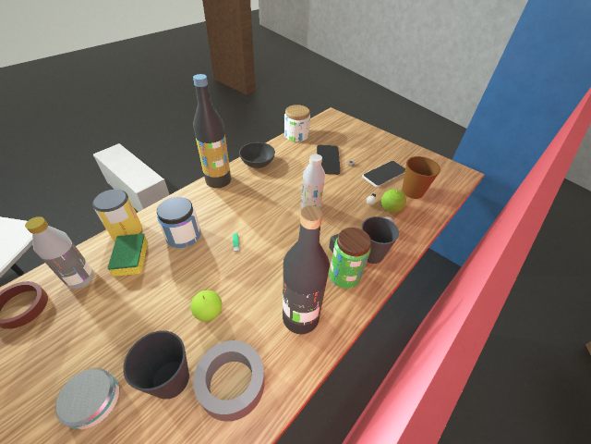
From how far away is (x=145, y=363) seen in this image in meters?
0.529

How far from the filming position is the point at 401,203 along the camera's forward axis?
829 mm

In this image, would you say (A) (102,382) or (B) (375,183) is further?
(B) (375,183)

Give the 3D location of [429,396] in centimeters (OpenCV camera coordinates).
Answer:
(9.7, 12.5, 22.6)

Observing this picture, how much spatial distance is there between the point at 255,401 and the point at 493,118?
145.0 centimetres

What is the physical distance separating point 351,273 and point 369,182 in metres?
0.394

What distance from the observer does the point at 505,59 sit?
1220 millimetres

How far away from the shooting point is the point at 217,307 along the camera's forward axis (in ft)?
2.002

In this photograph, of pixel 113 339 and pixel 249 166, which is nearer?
pixel 113 339

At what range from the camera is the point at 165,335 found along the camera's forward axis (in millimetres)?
519

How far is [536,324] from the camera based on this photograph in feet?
5.411

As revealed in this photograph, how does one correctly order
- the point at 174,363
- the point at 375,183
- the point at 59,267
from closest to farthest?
the point at 174,363 < the point at 59,267 < the point at 375,183

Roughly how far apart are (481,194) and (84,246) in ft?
5.450

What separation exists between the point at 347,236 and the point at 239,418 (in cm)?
37.1

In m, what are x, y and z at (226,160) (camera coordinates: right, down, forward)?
(-0.192, -0.171, 0.874)

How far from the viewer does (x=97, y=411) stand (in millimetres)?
490

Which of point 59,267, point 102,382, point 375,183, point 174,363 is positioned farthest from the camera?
point 375,183

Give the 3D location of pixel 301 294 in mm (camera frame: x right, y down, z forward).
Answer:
(10, 118, 513)

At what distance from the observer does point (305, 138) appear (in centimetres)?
109.0

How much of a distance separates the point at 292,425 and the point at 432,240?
100.2cm

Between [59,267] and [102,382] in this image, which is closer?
[102,382]

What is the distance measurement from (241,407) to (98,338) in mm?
322

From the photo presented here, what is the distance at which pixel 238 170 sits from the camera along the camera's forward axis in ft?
3.192
